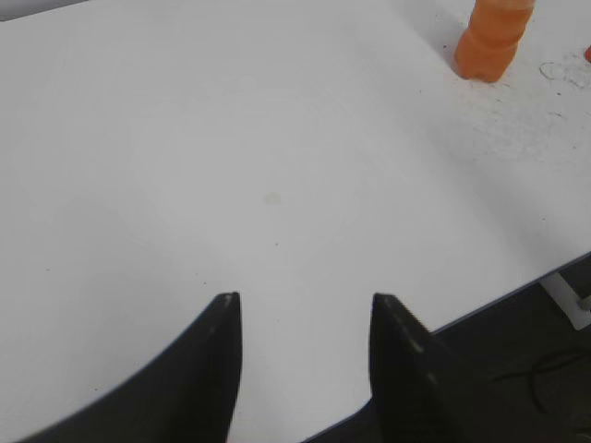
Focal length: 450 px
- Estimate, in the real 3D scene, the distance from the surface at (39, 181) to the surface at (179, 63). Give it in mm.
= 199
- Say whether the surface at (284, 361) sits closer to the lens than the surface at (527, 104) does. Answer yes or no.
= Yes.
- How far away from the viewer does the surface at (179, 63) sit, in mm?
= 522
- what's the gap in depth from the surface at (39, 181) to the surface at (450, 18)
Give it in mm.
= 126
